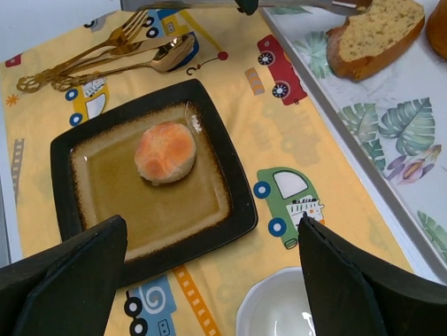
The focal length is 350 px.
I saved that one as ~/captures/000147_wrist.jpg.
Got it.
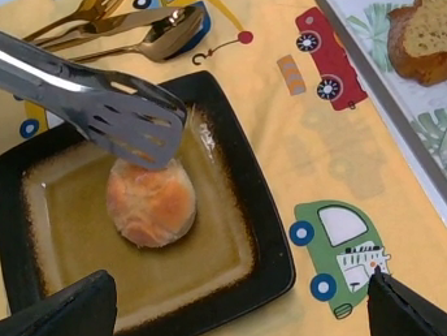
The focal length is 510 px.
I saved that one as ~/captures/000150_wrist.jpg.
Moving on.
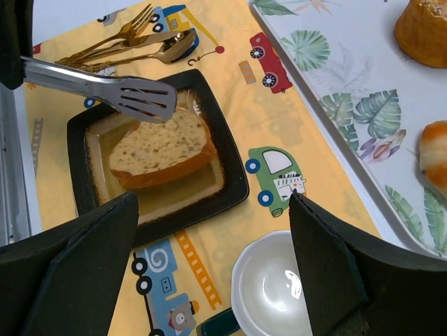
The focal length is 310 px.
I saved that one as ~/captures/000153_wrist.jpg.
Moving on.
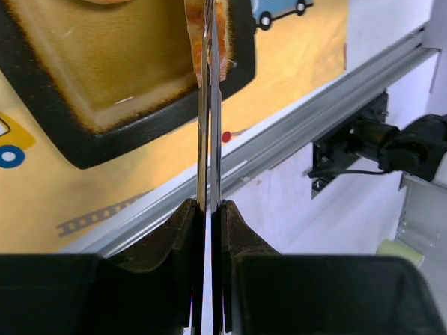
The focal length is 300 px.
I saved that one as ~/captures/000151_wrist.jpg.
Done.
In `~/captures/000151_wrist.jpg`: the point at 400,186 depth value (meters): 0.807
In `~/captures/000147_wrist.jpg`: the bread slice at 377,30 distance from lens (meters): 0.381
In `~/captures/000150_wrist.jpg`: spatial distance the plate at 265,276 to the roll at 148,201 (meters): 0.095
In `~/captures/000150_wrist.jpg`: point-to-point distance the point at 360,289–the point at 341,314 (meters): 0.022
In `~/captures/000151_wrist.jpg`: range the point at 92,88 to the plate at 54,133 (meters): 0.045
